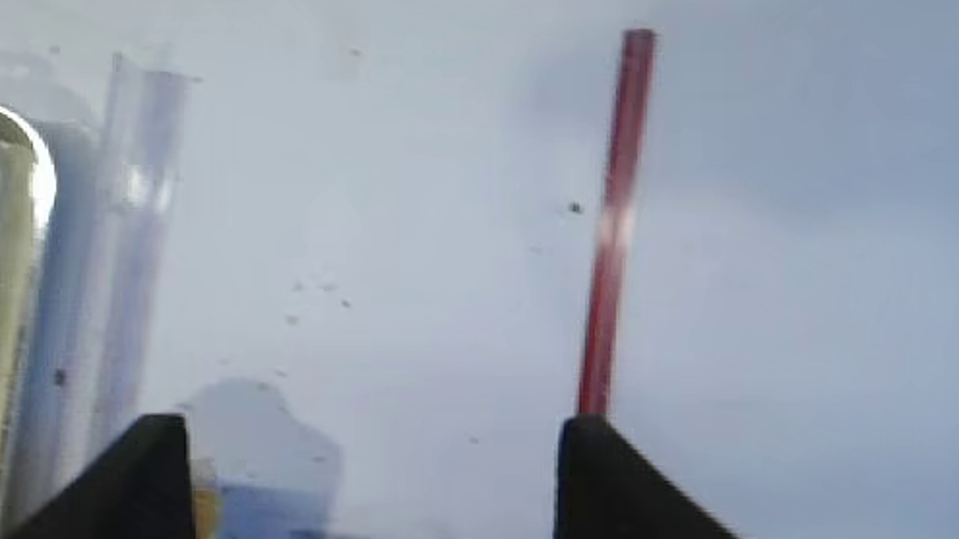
For a straight-on approach to the red strip at pixel (638, 43), what lateral and vertical repositioning does the gripper need first? Reply in plain English.
That's 0.093 m to the right and 0.013 m up.
In the approach direction, what's the distance between the fingertips and the red strip at pixel (638, 43)? Reply in plain English.
I'd say 0.231 m.
